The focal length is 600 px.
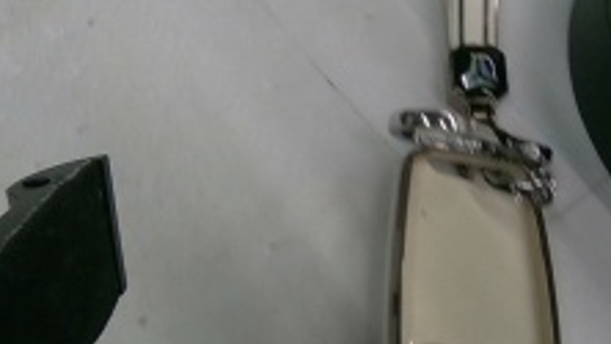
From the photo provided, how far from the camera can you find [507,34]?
0.177 m

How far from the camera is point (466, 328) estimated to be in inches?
5.44

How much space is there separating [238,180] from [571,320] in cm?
9.5

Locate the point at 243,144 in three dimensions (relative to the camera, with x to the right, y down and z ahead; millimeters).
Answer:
(-17, -8, 171)

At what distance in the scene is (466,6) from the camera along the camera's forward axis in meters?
0.173

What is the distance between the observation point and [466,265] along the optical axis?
0.470 ft

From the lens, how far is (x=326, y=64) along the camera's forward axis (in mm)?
178

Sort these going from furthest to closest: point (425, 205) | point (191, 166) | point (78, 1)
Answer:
point (78, 1) > point (191, 166) > point (425, 205)

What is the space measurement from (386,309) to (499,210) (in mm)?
37

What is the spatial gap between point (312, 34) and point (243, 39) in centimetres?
2.1

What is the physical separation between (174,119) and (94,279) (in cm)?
9.3

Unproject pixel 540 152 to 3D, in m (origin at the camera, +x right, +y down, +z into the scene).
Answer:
(0.061, -0.005, 0.152)

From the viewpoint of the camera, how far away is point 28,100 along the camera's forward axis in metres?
0.180

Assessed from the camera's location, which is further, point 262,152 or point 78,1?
point 78,1

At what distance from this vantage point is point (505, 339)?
5.38 inches

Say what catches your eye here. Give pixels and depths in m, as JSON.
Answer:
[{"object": "cream key fob", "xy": [472, 282], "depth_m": 0.142}]

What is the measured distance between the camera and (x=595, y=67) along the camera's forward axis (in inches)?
6.11

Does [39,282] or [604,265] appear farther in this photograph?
[604,265]
